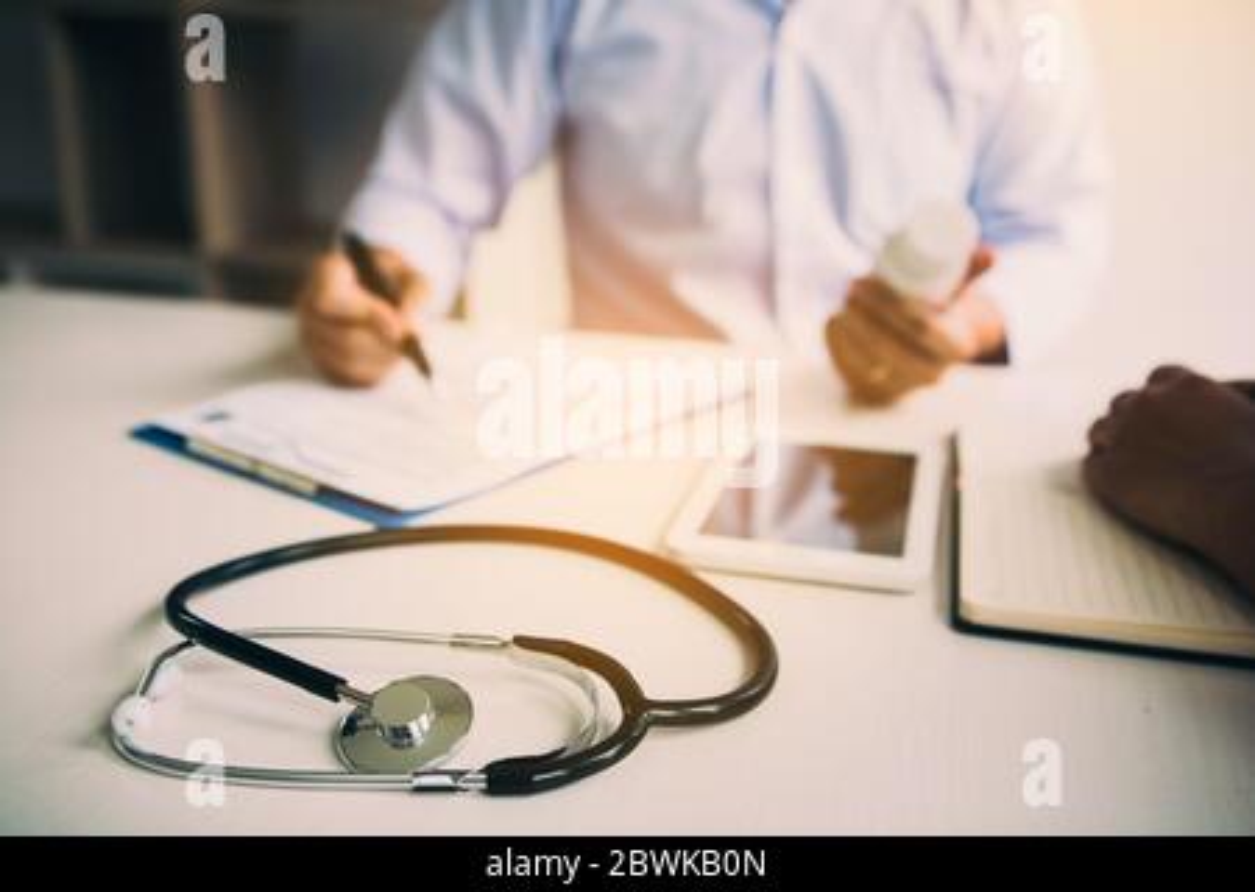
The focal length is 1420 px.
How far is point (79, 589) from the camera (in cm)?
68.7
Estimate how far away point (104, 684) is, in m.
0.620
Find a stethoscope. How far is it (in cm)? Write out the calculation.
Location: (442, 703)
Endpoints: (112, 714), (776, 670)
Size in the image = sqrt((776 - 112)**2 + (714 - 670)**2) = 665 px
Real size ~ 27.4 cm
Distance = focal length * real size / size in the image = 1420 * 27.4 / 665 = 58.5 cm
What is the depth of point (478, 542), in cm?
74.3
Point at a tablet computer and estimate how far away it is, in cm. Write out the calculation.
Location: (818, 514)
Endpoints: (673, 522), (938, 508)
Size in the image = sqrt((938 - 673)**2 + (522 - 508)**2) = 265 px
Real size ~ 14.3 cm
Distance = focal length * real size / size in the image = 1420 * 14.3 / 265 = 76.6 cm
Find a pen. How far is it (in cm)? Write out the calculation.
Location: (386, 294)
Endpoints: (347, 232), (430, 377)
Size in the image = sqrt((430 - 347)**2 + (377 - 232)**2) = 167 px
Real size ~ 11.7 cm
Distance = focal length * real size / size in the image = 1420 * 11.7 / 167 = 99.5 cm
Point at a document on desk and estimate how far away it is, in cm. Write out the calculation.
Location: (400, 427)
Endpoints: (132, 433), (734, 394)
Size in the image = sqrt((734 - 132)**2 + (433 - 394)**2) = 603 px
Real size ~ 36.2 cm
Distance = focal length * real size / size in the image = 1420 * 36.2 / 603 = 85.2 cm
